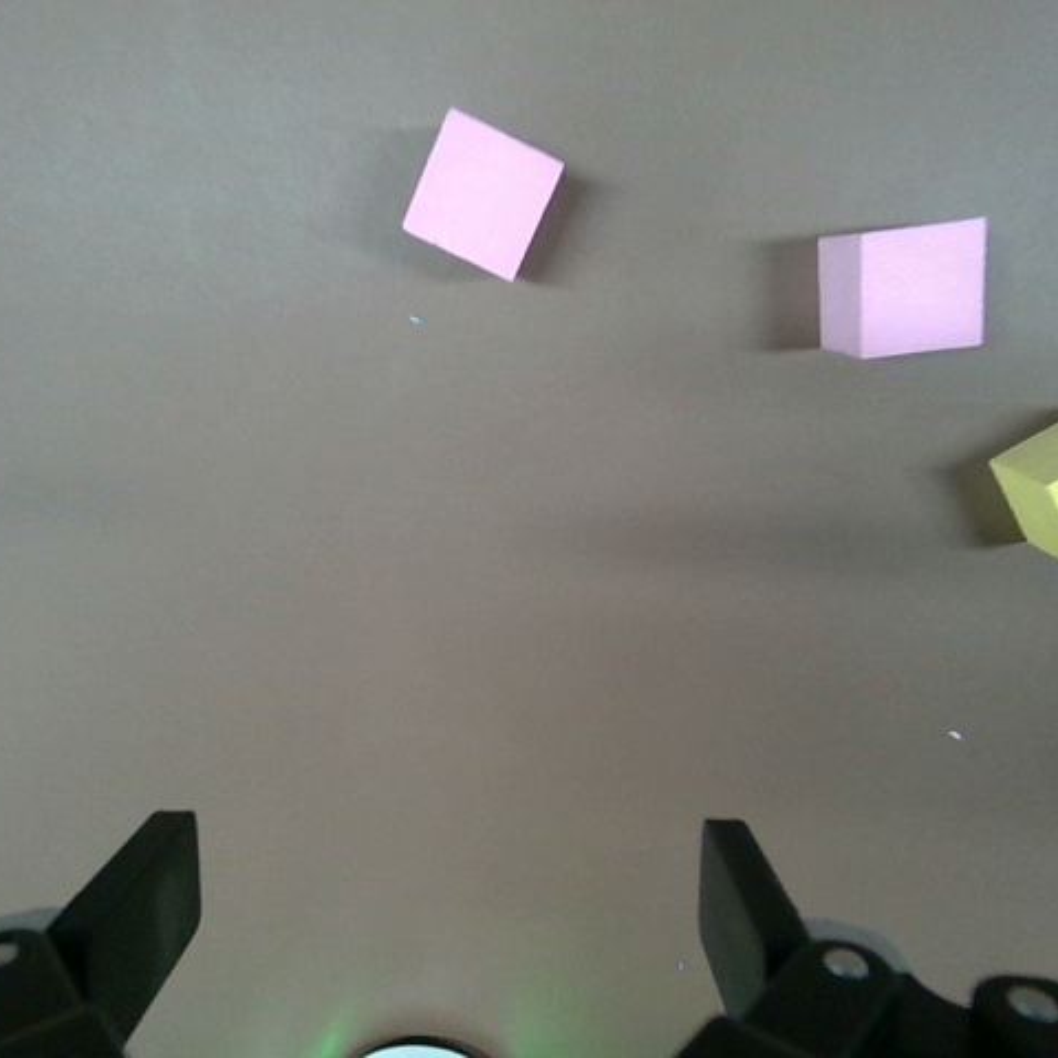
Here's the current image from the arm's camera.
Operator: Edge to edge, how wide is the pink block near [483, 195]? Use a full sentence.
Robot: Side to side, the width of the pink block near [483, 195] is about 6.0 cm.
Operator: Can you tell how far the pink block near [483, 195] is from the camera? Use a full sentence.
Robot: Seen from the camera, the pink block near [483, 195] lies at a depth of 40.5 cm.
